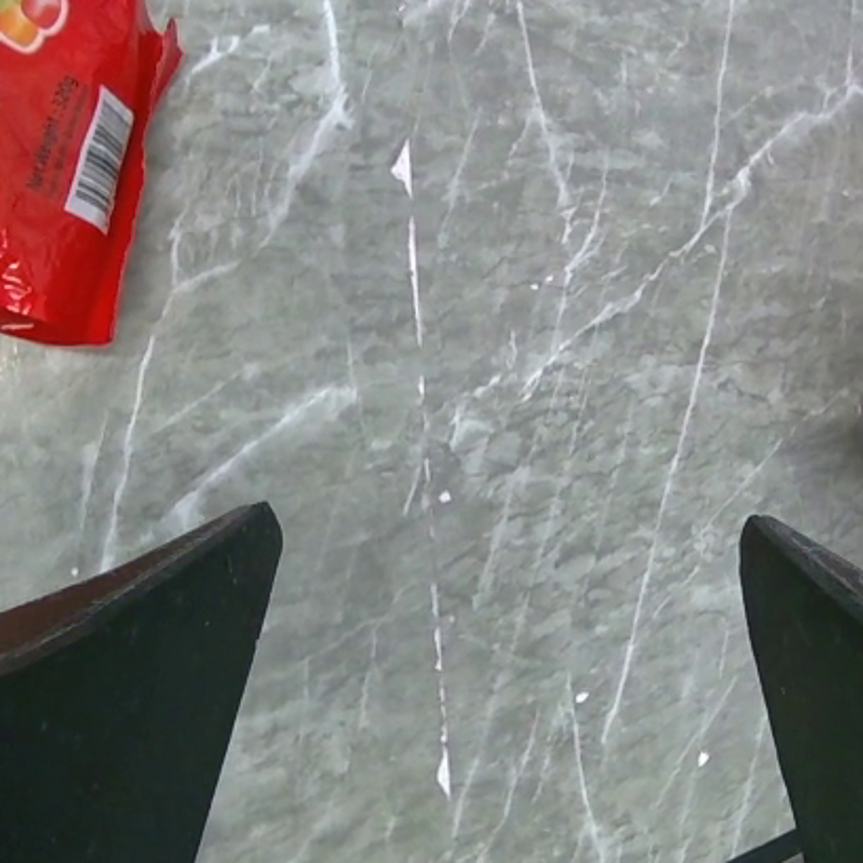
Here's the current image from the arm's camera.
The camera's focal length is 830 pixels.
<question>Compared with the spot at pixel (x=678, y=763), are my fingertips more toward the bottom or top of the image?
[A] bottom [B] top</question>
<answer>B</answer>
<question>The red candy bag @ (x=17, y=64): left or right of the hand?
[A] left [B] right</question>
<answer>A</answer>
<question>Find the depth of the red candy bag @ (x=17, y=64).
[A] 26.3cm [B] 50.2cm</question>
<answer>A</answer>
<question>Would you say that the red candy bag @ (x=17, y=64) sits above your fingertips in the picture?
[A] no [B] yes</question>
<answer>B</answer>
